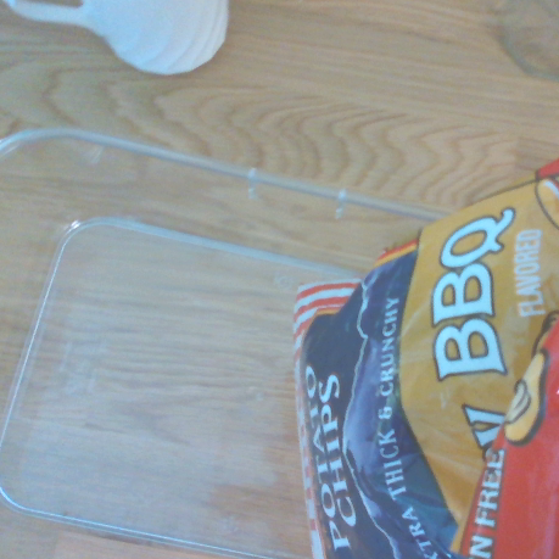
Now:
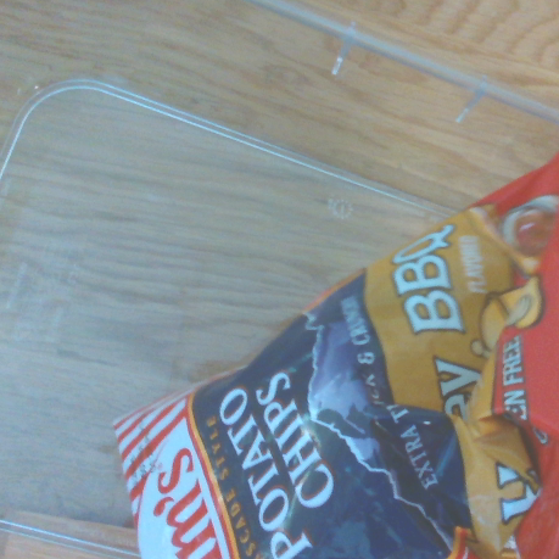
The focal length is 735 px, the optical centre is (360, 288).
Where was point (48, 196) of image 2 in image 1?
[78, 320]
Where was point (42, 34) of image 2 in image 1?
[74, 213]
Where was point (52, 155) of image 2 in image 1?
[81, 292]
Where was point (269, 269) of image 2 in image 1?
[230, 360]
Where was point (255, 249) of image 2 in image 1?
[219, 346]
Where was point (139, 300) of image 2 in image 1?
[139, 386]
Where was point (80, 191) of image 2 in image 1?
[100, 315]
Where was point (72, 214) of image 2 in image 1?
[94, 331]
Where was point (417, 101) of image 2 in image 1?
[333, 234]
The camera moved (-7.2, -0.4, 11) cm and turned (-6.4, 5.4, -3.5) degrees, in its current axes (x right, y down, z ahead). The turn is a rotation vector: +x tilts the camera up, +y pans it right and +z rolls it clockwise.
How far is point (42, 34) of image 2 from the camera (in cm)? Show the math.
In image 1: (74, 213)
Lens distortion: small
With the camera's turn undone = (74, 213) rotated by (6.4, -5.4, 3.5) degrees = (-8, 103)
Shift in y = 103 - 34 = 69 px
Pixels from centre = 103 - 288 = -185 px
Depth = (focal length * move down - pixels from centre * move ahead) / shift = (735 * (-0.4) - (-185) * 11) / 69 = (-294 - (-2035)) / 69 = 1741 / 69 = 25.2 cm
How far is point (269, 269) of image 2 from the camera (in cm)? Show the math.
In image 1: (230, 360)
Lens distortion: small
With the camera's turn undone = (230, 360) rotated by (6.4, -5.4, 3.5) degrees = (156, 268)
Shift in x = 156 - 269 = -113 px
Pixels from centre = 156 - 360 = -204 px
Depth = (focal length * move right - pixels from centre * move ahead) / shift = (735 * (-7.2) - (-204) * 11) / (-113) = (-5292 - (-2244)) / (-113) = -3048 / (-113) = 27.0 cm
